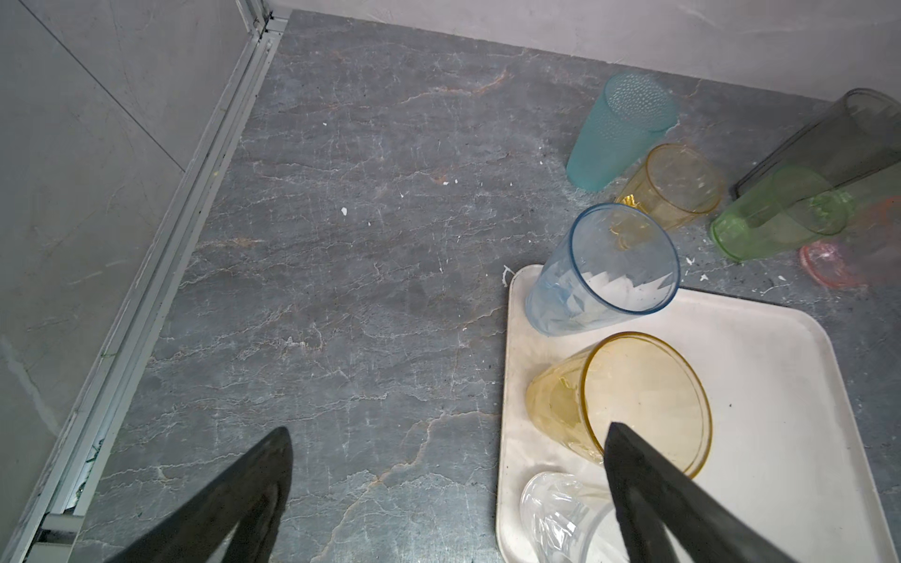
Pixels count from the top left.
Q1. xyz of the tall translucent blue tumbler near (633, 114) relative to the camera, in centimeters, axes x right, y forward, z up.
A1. (19.3, 33.0, 15.0)

